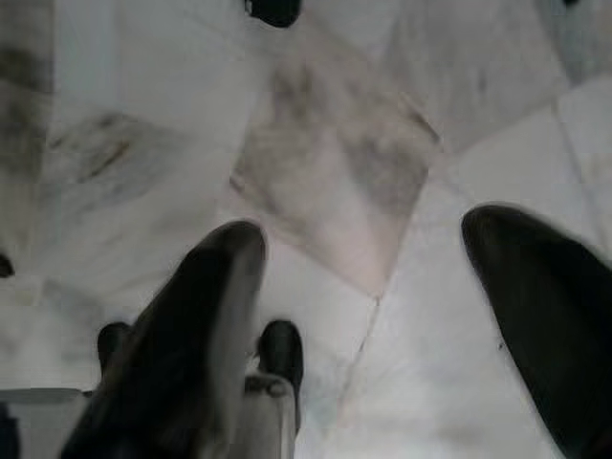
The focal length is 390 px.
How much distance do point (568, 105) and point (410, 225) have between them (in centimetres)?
32.7

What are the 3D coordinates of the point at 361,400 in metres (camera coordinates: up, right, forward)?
(-0.285, 0.089, 0.634)

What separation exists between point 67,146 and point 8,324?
12.45 inches

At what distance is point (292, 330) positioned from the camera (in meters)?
0.626

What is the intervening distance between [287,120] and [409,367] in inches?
17.86

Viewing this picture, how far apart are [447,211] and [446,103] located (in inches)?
7.04

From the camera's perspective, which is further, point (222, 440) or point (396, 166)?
point (396, 166)

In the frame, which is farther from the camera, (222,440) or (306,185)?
(306,185)

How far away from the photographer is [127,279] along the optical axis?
0.647m

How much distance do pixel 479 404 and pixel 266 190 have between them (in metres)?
0.495

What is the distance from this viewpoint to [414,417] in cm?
63.3

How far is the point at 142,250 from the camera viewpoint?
2.126ft

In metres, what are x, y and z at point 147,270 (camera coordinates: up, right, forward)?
(-0.075, -0.267, 0.647)

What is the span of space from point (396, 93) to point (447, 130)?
0.104 metres

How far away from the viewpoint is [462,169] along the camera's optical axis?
0.637 m

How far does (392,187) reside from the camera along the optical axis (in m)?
0.638

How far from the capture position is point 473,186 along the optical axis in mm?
637

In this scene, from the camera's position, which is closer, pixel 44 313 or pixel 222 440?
pixel 222 440

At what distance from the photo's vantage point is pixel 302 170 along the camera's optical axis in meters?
0.643

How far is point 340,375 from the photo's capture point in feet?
2.080

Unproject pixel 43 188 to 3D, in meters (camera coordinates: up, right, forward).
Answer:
(0.062, -0.449, 0.656)
